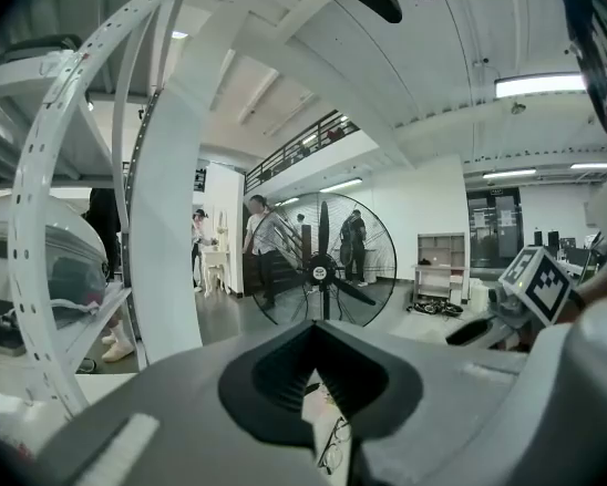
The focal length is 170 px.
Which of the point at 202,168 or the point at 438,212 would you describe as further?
the point at 202,168

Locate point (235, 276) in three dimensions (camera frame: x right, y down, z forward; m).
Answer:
(-1.053, 0.517, 2.477)

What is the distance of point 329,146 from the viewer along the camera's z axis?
109.84 inches

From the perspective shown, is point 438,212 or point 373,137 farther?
point 438,212

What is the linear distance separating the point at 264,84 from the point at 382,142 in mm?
4178

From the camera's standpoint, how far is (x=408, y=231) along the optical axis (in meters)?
2.94

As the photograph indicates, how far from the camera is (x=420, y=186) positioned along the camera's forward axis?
272.4cm

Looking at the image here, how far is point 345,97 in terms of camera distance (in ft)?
4.36

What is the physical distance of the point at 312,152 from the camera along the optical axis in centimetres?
348.6

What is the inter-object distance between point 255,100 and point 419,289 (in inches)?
261.45

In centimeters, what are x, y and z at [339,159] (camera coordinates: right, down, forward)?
(61.8, -144.4, 266.5)

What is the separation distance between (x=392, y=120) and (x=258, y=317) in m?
3.23

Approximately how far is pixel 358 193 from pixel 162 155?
3741 millimetres

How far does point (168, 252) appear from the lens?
498 mm

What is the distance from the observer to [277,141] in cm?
599.3

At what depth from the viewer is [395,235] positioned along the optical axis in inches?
122.42

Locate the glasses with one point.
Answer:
[333, 441]
